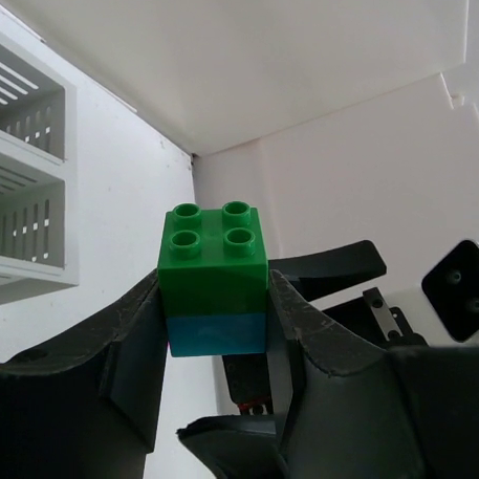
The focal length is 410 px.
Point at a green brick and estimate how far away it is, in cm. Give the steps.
Position in the image: (213, 263)
Endpoints: (158, 261), (265, 256)
Size in the image = √((265 − 158)² + (261 − 256)²) = 107 px
Actual size ≈ 3.0 cm
Depth = focal length × actual size / size in the image = 410 × 3.0 / 107 = 11.5 cm
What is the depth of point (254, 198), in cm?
87.7
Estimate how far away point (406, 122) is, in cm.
77.6
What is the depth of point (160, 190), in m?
0.740
